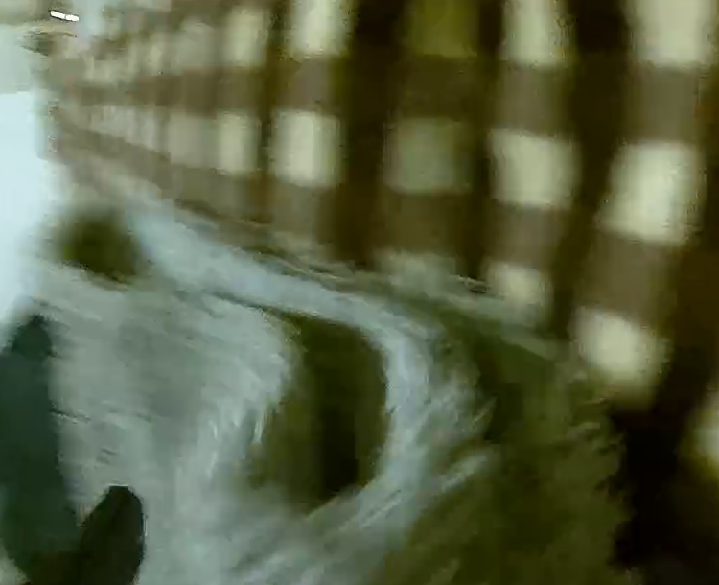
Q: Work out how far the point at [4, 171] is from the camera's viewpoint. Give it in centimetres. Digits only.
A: 149.7
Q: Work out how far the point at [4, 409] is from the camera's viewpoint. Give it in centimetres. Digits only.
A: 143.5
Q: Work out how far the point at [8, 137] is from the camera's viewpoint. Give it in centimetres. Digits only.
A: 148.2
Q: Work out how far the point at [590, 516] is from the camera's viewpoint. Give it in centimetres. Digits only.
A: 10.7
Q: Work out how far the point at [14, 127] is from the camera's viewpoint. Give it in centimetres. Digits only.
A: 148.2
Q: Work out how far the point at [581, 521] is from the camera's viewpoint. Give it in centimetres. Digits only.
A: 10.7
